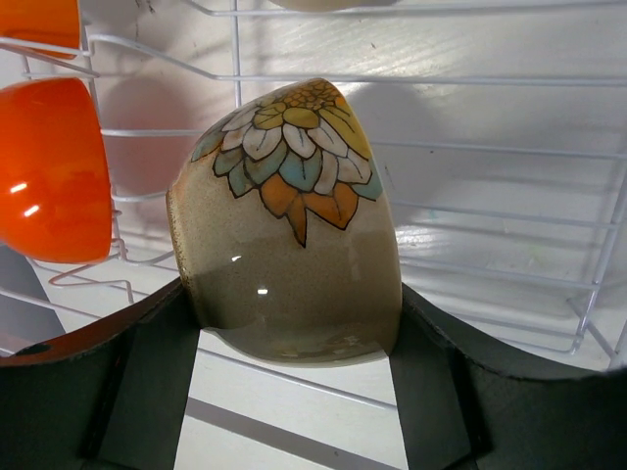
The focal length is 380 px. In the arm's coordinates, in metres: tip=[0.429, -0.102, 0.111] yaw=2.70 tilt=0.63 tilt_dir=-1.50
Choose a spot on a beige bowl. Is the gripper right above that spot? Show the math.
Beige bowl: at (295, 245)
Where the gripper would land: (296, 283)
Offset right in the picture ≈ 0.014 m
Offset up in the picture ≈ 0.030 m
Picture right, in the arm's axes = (cos(yaw), sin(yaw)) = (cos(2.70), sin(2.70)) = (-0.904, 0.427)
Picture up, in the arm's axes = (-sin(yaw), cos(yaw)) = (-0.427, -0.904)
Move = offset right × picture right + offset up × picture up = 0.014 × (-0.904, 0.427) + 0.030 × (-0.427, -0.904) = (-0.025, -0.021) m
New position = tip + move = (0.429, -0.102) + (-0.025, -0.021) = (0.404, -0.123) m
Length of the move = √((-0.025)² + (-0.021)²) = 0.033 m
Lined up (within 0.02 m)? 0.033 ≥ 0.02, so no
